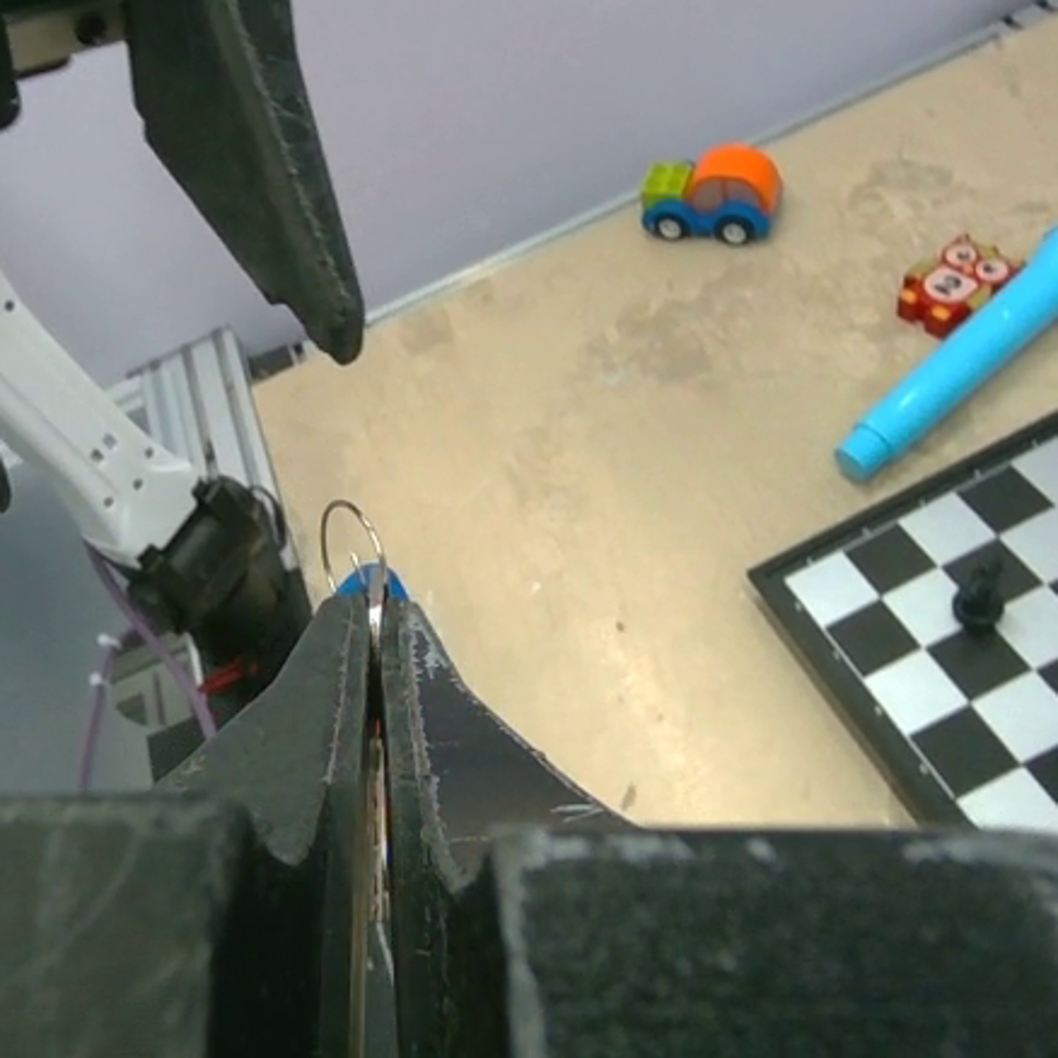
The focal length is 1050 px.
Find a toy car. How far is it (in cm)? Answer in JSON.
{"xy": [711, 199], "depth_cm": 76.1}
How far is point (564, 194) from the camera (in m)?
0.89
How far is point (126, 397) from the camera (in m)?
0.90
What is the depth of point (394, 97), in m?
0.79
